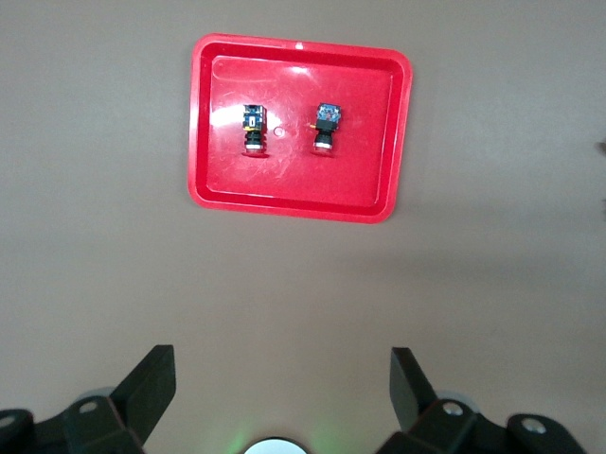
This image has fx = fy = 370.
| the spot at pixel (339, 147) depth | 598 mm |
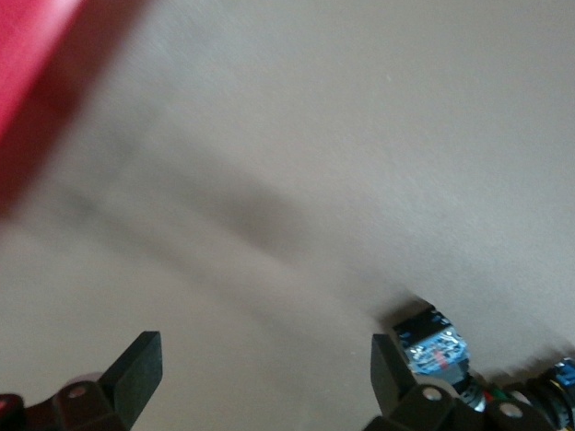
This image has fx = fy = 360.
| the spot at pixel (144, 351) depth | 133 mm |
